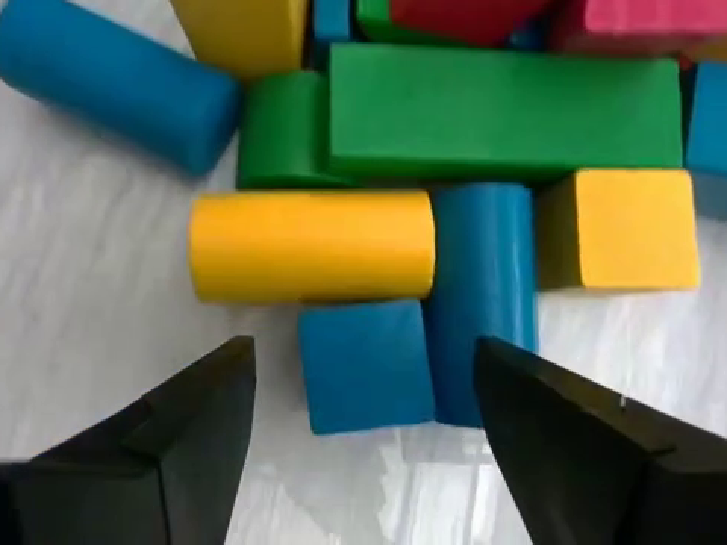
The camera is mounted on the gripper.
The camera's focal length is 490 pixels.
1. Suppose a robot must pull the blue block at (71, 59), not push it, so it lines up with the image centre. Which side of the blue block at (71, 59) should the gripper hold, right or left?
right
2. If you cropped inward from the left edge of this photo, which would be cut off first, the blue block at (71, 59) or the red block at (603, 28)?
the blue block
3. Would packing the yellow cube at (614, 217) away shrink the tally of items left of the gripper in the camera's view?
no
